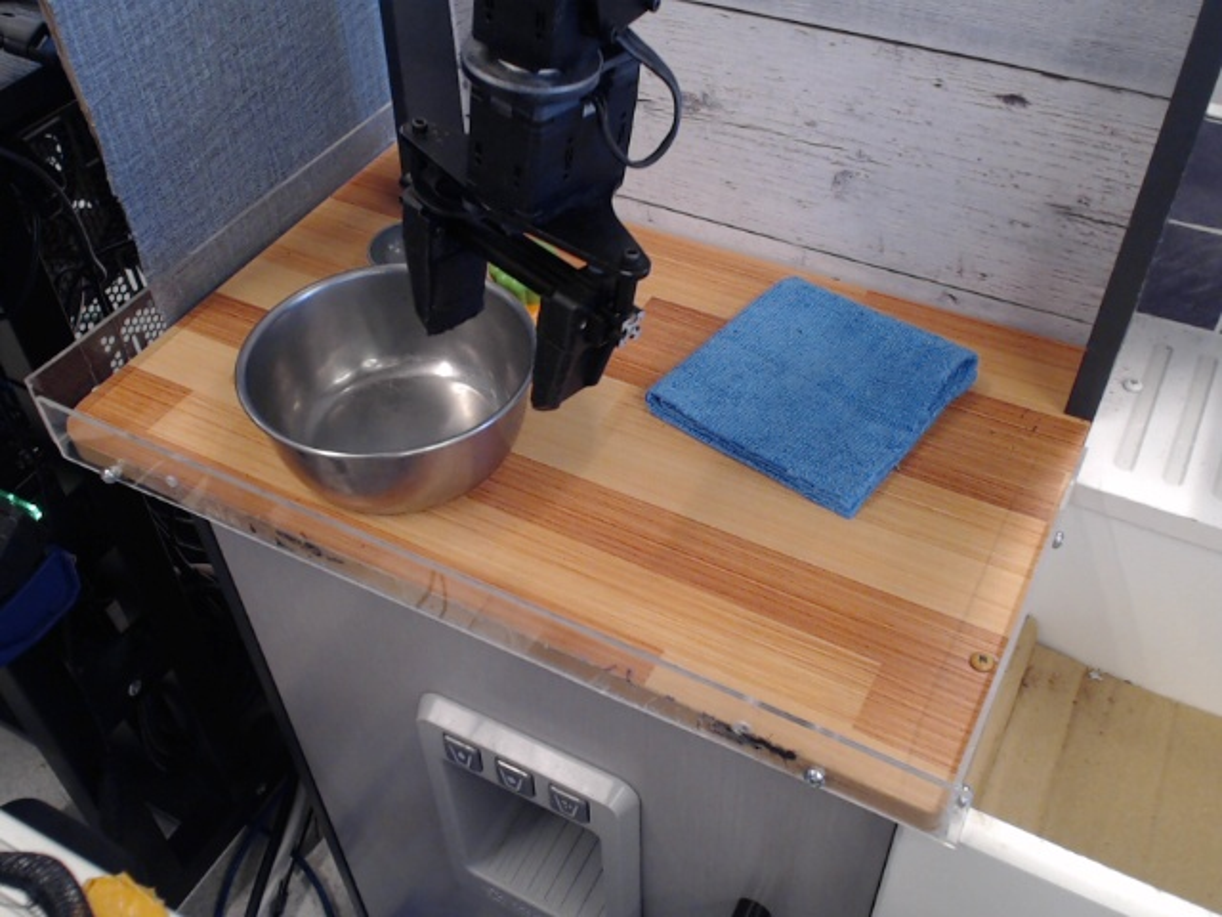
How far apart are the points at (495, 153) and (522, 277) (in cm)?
4.3
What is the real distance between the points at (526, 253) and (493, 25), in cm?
7.3
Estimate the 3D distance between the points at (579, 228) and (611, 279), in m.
0.018
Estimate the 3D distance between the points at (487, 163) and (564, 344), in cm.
5.8
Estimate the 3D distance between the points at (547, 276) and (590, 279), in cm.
2.0
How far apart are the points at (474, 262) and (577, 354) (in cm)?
7.0
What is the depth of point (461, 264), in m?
0.401
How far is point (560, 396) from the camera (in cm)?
37.4
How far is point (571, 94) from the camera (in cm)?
32.2
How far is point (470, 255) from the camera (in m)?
0.402
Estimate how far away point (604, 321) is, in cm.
35.3
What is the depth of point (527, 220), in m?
0.347
